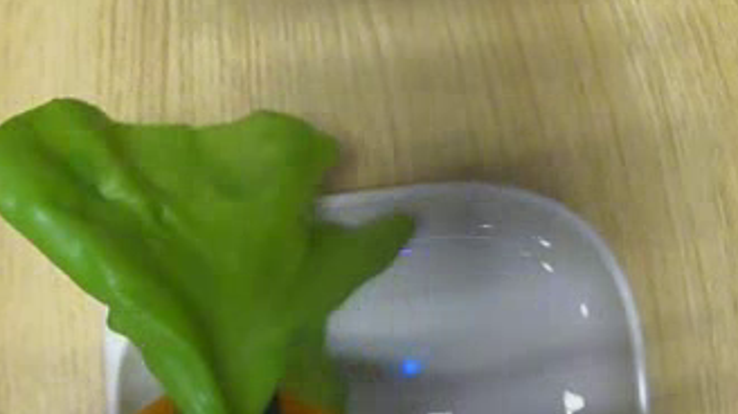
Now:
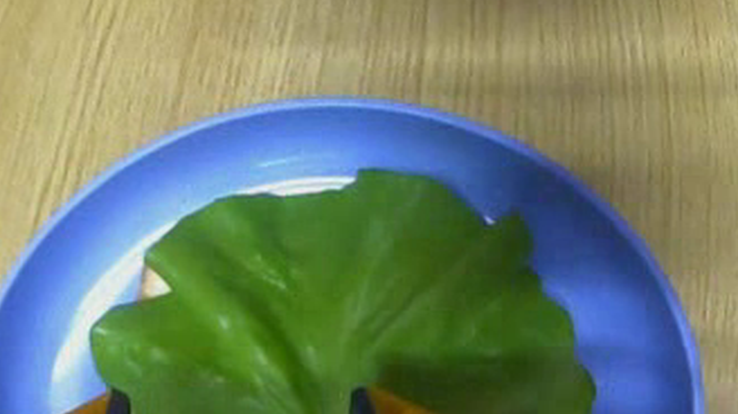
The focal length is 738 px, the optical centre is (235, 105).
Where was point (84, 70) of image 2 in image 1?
out of view
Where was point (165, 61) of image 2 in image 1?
out of view
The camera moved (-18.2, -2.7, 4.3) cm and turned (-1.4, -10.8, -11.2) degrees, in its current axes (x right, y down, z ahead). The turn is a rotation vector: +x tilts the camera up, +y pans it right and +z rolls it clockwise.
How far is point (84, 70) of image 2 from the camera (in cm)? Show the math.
Same point in image 1: out of view, so can't triangulate
Estimated depth ≈ 28.8 cm
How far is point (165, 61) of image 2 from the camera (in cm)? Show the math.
Same point in image 1: out of view, so can't triangulate
Estimated depth ≈ 27.9 cm
